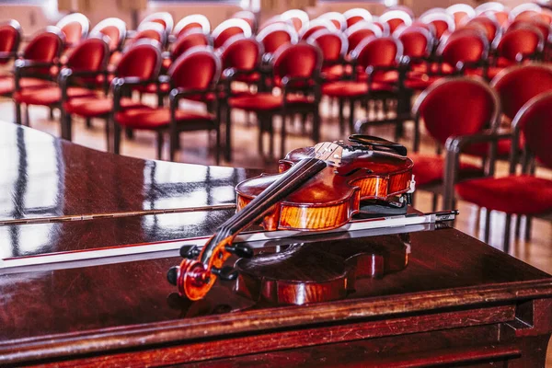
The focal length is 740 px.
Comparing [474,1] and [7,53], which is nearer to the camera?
[7,53]

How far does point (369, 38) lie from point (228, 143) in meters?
1.73

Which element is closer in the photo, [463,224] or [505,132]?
[505,132]

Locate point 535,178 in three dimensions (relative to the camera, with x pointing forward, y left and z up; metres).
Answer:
(3.18, -1.11, 0.03)

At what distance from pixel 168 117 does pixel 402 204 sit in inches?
139

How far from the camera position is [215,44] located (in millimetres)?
7340

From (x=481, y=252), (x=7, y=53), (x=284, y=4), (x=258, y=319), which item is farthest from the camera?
(x=284, y=4)

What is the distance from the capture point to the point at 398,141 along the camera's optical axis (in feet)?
19.4

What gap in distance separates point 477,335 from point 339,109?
629 cm

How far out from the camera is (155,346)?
0.88m

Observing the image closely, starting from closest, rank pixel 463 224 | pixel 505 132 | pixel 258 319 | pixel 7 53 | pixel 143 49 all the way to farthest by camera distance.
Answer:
pixel 258 319 < pixel 505 132 < pixel 463 224 < pixel 143 49 < pixel 7 53

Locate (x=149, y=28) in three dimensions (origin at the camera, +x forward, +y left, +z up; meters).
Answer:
(7.68, 1.31, 1.61)

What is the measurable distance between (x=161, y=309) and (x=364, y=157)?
1.81 ft

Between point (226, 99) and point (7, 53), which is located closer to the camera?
point (226, 99)

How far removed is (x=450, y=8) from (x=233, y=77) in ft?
18.7

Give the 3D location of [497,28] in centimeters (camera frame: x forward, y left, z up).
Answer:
(835, -248, 175)

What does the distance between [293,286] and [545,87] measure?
3413 mm

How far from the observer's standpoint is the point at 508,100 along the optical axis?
4.12 meters

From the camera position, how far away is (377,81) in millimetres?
6359

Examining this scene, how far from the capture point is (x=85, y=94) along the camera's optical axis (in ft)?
17.9

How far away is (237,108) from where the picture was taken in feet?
17.2

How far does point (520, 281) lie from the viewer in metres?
1.01

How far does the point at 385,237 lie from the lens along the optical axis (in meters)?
1.18
